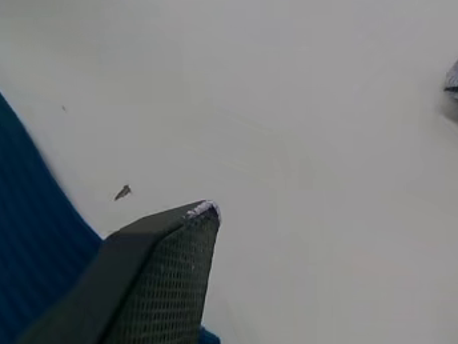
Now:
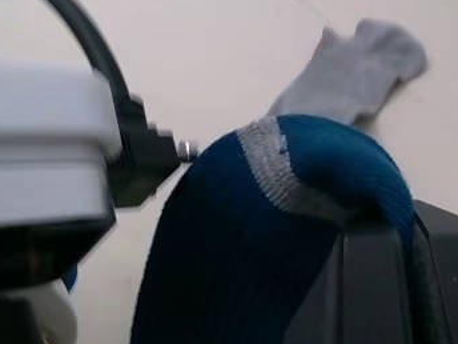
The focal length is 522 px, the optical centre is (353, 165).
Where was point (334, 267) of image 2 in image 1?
on the gripper
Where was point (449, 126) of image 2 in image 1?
out of view
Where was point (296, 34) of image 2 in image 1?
out of view
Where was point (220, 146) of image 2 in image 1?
out of view
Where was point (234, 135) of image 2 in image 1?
moved
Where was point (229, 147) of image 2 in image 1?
out of view
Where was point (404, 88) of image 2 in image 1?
out of view
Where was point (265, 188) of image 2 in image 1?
moved
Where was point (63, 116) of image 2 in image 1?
out of view
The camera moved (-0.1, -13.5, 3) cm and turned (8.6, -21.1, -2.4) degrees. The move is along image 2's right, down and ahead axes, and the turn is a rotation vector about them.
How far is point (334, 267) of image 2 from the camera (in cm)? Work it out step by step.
In image 1: it moves with the camera, so can't triangulate
Estimated depth ≈ 7.0 cm
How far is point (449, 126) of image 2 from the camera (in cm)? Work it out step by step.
In image 1: out of view, so can't triangulate
Estimated depth ≈ 38.8 cm
